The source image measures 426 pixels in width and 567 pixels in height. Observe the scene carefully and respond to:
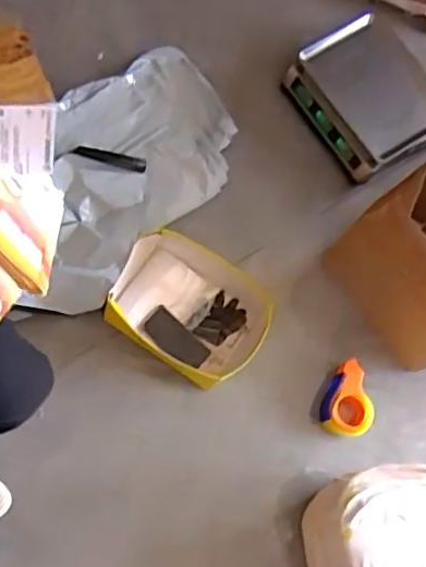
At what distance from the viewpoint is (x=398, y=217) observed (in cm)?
127.1

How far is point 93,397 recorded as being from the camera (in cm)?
134.8

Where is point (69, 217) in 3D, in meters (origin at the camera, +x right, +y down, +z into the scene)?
(-0.323, -0.144, 1.375)

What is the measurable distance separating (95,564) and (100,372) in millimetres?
413

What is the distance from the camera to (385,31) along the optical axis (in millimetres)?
1654

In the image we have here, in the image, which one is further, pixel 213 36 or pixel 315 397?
pixel 213 36

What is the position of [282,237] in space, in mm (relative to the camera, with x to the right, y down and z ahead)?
(158, -103, 1522)

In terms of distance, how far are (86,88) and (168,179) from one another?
300 millimetres

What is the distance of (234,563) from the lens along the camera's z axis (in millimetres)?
1243

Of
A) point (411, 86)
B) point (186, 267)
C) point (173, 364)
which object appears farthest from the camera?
point (411, 86)

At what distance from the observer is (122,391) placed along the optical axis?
136.3 cm

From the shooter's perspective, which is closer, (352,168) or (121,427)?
(121,427)

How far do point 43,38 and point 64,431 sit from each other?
956mm

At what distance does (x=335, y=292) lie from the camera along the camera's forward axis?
4.582ft

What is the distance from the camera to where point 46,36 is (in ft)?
5.102

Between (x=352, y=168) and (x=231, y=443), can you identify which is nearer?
(x=231, y=443)

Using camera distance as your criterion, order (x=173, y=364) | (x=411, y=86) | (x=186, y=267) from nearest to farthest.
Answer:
(x=173, y=364), (x=186, y=267), (x=411, y=86)

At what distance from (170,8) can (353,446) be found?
47.15 inches

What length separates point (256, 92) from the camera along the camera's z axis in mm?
1650

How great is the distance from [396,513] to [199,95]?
1.017 meters

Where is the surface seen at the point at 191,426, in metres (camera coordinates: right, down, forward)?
(-0.050, 0.323, 1.362)

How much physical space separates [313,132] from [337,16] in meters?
0.282

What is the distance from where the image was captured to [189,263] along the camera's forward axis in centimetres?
141.0
